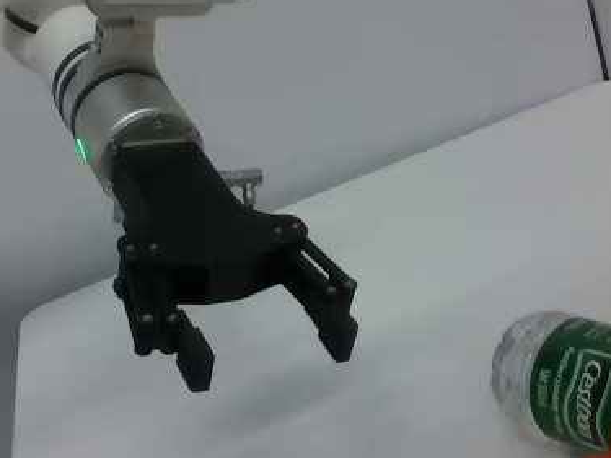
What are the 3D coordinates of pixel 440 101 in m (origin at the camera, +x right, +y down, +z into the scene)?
(0.128, -0.120, 0.940)

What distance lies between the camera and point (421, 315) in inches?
25.48

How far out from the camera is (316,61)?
90.0 cm

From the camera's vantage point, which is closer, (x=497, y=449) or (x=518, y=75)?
(x=497, y=449)

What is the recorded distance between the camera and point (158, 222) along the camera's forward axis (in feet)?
1.488

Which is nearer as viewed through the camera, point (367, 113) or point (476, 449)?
point (476, 449)

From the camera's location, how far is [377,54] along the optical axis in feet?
2.991

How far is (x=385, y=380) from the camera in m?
0.587

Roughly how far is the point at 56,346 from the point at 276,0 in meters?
0.355

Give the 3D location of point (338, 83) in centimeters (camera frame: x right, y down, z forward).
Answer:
(3.0, -13.4, 91.2)

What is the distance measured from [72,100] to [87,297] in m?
0.358

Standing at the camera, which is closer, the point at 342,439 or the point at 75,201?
the point at 342,439

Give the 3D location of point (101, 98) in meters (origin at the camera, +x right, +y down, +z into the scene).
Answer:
(-0.107, -0.069, 0.517)

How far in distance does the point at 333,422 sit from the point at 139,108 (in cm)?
20.9

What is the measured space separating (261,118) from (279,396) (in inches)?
14.23

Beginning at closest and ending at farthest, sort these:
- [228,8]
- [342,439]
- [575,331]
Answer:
[575,331], [342,439], [228,8]

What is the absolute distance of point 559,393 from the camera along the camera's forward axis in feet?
1.464

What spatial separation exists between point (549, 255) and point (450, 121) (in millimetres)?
306

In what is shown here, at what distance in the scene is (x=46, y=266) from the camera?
88.1 centimetres

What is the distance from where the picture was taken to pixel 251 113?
0.901 metres

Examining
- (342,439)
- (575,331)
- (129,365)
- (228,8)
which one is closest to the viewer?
(575,331)

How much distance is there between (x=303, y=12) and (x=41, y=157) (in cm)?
26.5

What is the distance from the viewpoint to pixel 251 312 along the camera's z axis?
73.0cm
